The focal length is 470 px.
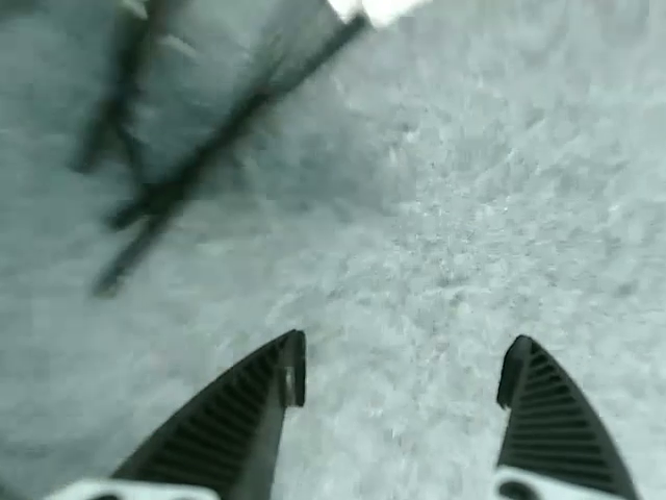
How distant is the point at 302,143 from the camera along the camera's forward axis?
0.568 feet

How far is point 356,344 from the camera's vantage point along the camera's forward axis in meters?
0.181

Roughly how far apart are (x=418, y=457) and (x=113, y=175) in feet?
0.519

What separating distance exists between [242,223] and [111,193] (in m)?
0.048

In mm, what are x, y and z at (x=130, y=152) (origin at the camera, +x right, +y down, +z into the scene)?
(-78, -35, 171)

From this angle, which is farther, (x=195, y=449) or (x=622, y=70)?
(x=622, y=70)

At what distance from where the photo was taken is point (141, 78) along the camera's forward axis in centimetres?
16.8

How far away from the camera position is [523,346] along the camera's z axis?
0.111m

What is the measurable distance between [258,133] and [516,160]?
0.097 m

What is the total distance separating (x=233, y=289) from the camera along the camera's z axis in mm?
177

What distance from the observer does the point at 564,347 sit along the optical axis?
184mm

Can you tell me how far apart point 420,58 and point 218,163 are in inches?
3.29

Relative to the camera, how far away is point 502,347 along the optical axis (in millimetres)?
183

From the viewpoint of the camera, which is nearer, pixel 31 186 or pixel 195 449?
pixel 195 449

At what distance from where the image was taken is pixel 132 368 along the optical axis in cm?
17.8

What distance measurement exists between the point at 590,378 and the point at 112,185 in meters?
0.197

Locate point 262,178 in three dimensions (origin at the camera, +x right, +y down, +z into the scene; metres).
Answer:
(-0.030, -0.027, 0.174)

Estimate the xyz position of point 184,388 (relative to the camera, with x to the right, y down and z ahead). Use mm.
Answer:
(-61, 52, 179)

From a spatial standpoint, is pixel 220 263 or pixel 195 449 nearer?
pixel 195 449

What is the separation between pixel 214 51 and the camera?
16.9 cm
